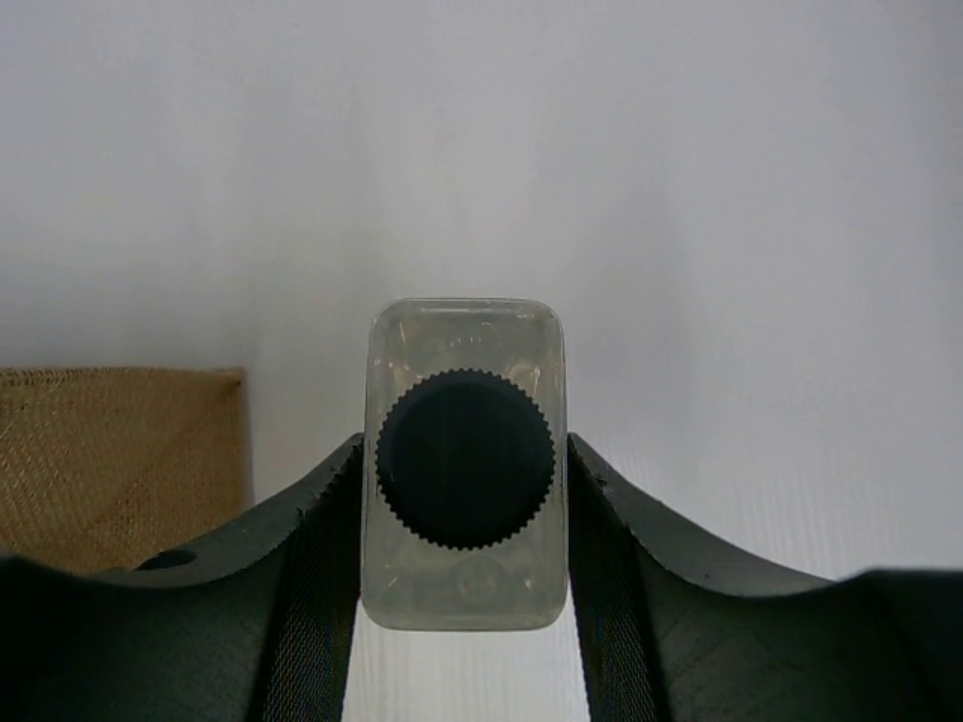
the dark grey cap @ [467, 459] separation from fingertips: 1.4 in
